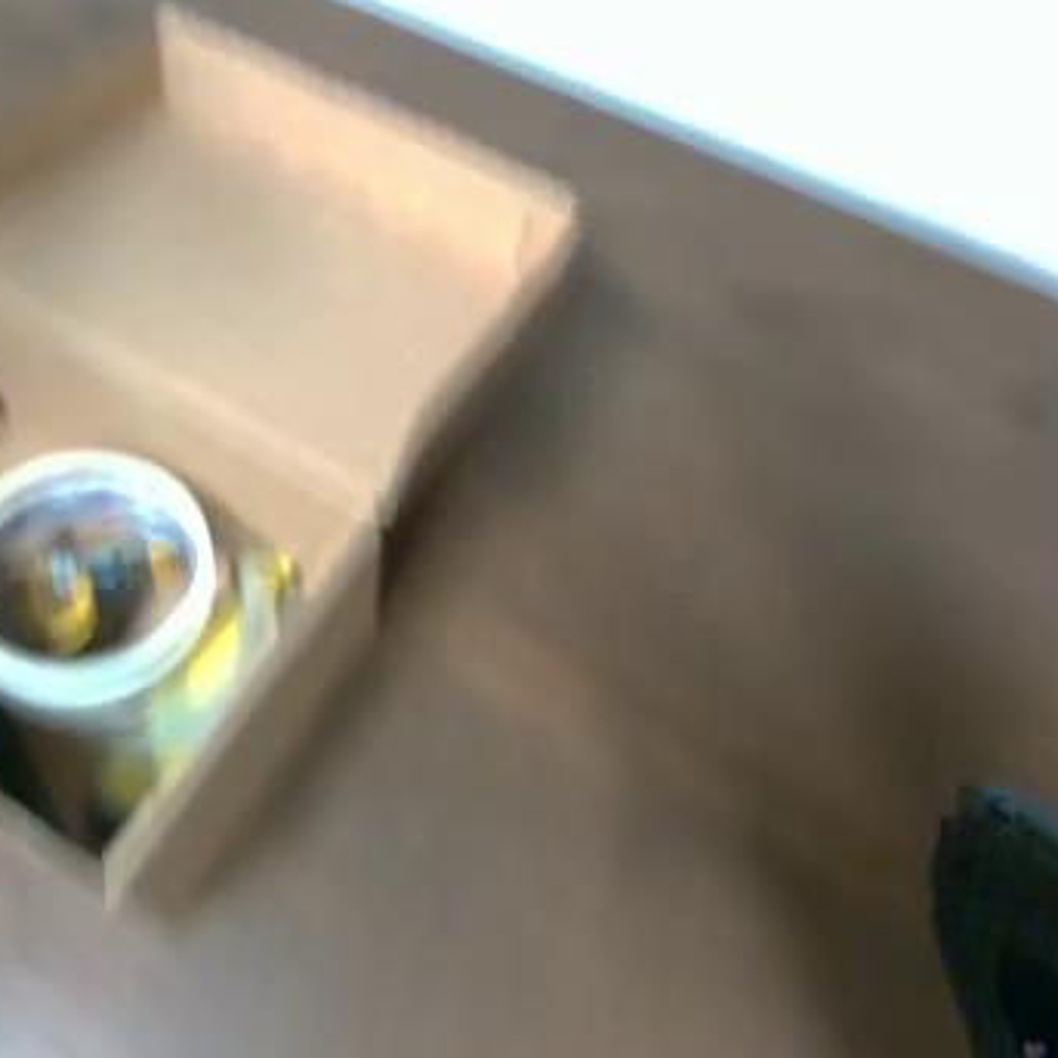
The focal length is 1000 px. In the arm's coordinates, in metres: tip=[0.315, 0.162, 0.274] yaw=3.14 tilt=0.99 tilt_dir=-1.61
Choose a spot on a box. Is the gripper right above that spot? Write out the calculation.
Box: pixel (223, 276)
Spot straight below the gripper: (389, 1049)
Error right in the image ≈ -0.069 m
Error up in the image ≈ 0.240 m
Image right, in the arm's axes = (cos(yaw), sin(yaw)) = (cos(3.14), sin(3.14)) = (-1.000, 0.002)
Image up, in the arm's axes = (-sin(yaw), cos(yaw)) = (-0.002, -1.000)
Move = error right * image right + error up * image up = -0.069 * (-1.000, 0.002) + 0.240 * (-0.002, -1.000) = (0.069, -0.240) m
Goal = tip + move = (0.315, 0.162) + (0.069, -0.240) = (0.384, -0.078) m
Length of the move = sqrt(0.069^2 + (-0.240)^2) = 0.250 m
Lined up (within 0.02 m)? 0.250 >= 0.02, so no
